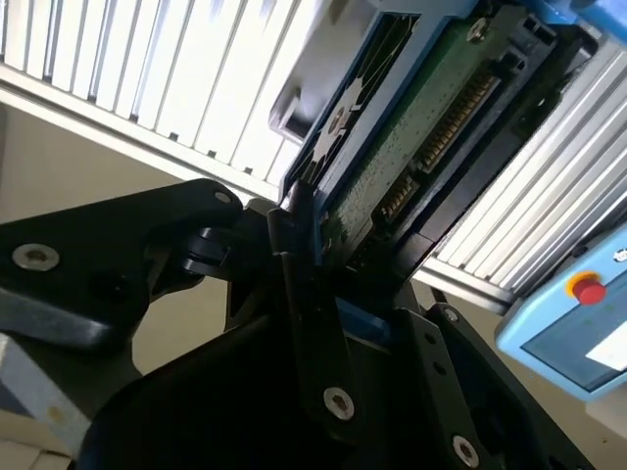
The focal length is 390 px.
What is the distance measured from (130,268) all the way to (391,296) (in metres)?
0.073

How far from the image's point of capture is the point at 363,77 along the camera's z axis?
15.7cm

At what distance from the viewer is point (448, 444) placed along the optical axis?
68 mm

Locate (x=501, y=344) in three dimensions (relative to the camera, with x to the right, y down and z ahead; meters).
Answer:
(0.235, 0.139, 0.480)

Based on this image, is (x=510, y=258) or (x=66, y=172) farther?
(x=66, y=172)

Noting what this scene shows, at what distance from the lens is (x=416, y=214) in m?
0.106

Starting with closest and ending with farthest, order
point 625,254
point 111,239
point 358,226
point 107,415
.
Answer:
point 107,415, point 111,239, point 358,226, point 625,254

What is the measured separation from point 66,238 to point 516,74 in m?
0.103

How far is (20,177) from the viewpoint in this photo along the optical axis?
1316mm

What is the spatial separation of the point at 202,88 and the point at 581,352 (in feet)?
1.804

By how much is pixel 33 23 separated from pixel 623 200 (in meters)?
0.607

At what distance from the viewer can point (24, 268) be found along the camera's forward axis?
6.5 cm

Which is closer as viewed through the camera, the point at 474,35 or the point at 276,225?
the point at 474,35

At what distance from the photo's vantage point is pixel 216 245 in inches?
4.14

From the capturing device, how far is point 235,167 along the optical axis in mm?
403

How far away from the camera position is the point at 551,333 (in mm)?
472

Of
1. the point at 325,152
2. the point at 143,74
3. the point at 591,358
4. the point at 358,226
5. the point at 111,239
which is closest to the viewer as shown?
the point at 111,239

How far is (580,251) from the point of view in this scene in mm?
436

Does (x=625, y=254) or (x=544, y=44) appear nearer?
(x=544, y=44)

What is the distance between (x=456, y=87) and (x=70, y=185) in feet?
4.953

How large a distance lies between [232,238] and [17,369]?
0.055 metres

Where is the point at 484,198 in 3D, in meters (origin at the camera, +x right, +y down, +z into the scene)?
(0.186, -0.037, 0.417)

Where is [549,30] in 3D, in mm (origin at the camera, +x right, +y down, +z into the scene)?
(52, -45, 85)
